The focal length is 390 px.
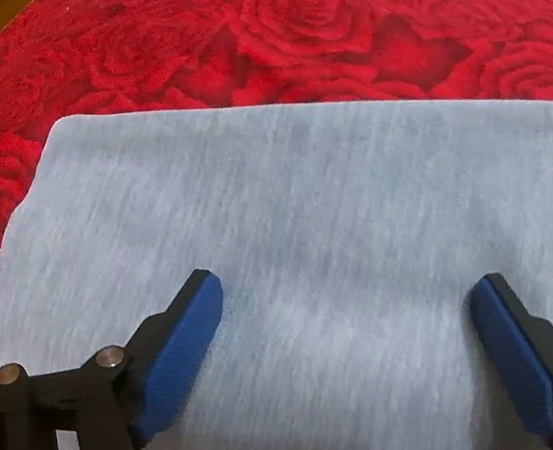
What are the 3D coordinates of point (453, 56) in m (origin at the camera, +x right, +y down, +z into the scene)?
(0.076, -0.074, 0.147)

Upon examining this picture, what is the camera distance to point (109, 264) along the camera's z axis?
122mm

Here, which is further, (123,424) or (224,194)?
(224,194)

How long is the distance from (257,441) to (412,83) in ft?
0.454

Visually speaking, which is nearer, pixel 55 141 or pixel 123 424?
pixel 123 424

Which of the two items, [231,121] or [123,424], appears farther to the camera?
[231,121]

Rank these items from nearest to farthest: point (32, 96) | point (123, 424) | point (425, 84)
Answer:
point (123, 424) < point (425, 84) < point (32, 96)

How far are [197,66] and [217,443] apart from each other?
14.4 centimetres

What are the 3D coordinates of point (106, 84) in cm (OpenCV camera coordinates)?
(-8.3, -6.3, 16.5)

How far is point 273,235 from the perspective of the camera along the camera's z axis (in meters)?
0.116

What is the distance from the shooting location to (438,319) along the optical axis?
0.324 feet

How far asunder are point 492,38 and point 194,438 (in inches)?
7.96

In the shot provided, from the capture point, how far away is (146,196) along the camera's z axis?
12.8 centimetres

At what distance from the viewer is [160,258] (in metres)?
0.120

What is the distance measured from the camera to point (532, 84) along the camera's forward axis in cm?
13.5

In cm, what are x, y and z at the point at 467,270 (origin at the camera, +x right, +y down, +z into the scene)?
(5.3, 1.4, 10.2)

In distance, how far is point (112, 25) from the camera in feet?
0.629

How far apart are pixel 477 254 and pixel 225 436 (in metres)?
0.088

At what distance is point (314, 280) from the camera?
0.360 feet

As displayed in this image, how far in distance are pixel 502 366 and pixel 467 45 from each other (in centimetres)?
14.1

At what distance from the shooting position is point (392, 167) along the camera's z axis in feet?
0.379

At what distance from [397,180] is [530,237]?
0.046 metres

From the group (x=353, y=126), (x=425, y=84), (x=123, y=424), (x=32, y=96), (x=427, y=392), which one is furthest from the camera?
(x=32, y=96)
